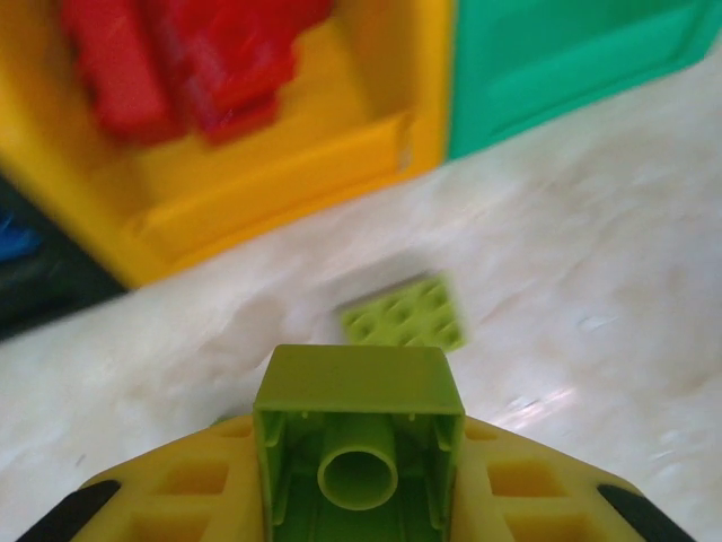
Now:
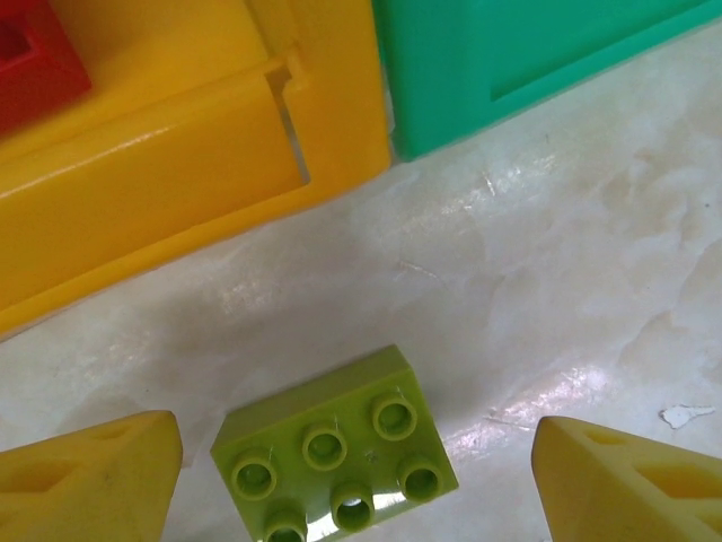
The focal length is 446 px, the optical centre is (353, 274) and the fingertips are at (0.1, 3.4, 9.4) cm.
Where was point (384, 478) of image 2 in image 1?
[427, 335]
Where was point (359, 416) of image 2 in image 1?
[416, 299]
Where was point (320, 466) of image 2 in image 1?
[396, 324]
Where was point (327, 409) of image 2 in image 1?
[399, 295]
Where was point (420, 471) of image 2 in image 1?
[446, 333]
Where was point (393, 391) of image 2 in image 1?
[435, 286]
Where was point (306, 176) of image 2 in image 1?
[405, 164]
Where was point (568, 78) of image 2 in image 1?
[529, 125]
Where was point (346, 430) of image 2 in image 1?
[409, 307]
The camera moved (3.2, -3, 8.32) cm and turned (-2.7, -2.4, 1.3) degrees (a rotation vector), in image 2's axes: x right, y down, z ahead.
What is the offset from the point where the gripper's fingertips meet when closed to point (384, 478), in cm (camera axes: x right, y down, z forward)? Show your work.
In image 1: (427, 335)
Lens distortion: small
With the camera's turn undone = (427, 335) rotated by (2.7, 2.4, -1.3) degrees = (447, 312)
Parallax in y = 312 - 478 = -166 px
Pixels from centre = 312 - 274 = 38 px
Depth = (focal length · move down - pixels from centre · move ahead) / parallax = (446 · (-3) - 38 · 8.32) / (-166) = (-1338 - 316.16) / (-166) = -1654.16 / (-166) = 10.0 cm
Right of the camera = (x - centre x) · depth / focal length = (384 - 353) · 10.0 / 446 = 0.7 cm
Down from the camera = (y - centre y) · depth / focal length = (478 - 274) · 10.0 / 446 = 4.6 cm
Offset = (right, down, depth) - fingertips = (0.7, 4.6, 10.0) - (0.1, 3.4, 9.4) = (0.6, 1.2, 0.6) cm
Between the fingers? maybe
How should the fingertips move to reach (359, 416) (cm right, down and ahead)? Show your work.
In image 1: (416, 299)
Lens distortion: small
With the camera's turn undone = (416, 299) rotated by (2.7, 2.4, -1.3) degrees = (435, 276)
Parallax in y = 276 - 416 = -140 px
Pixels from centre = 276 - 274 = 2 px
Depth = (focal length · move down - pixels from centre · move ahead) / parallax = (446 · (-3) - 2 · 8.32) / (-140) = (-1338 - 16.64) / (-140) = -1354.64 / (-140) = 9.7 cm
Right of the camera = (x - centre x) · depth / focal length = (359 - 353) · 9.7 / 446 = 0.1 cm
Down from the camera = (y - centre y) · depth / focal length = (416 - 274) · 9.7 / 446 = 3.1 cm
Offset = (right, down, depth) - fingertips = (0.1, 3.1, 9.7) - (0.1, 3.4, 9.4) = (0.0, -0.3, 0.3) cm
Between the fingers? yes
